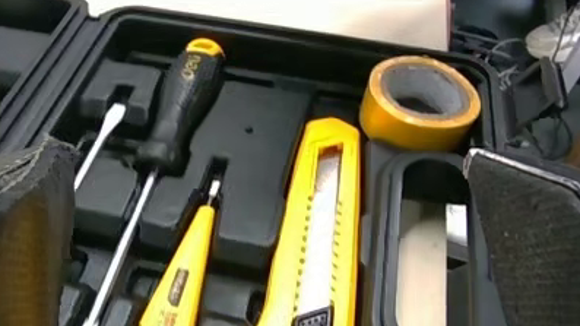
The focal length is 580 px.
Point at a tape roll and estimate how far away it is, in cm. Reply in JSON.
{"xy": [421, 105], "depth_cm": 25.0}
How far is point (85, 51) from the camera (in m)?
0.258
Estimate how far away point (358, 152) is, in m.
0.236
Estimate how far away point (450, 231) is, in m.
0.233
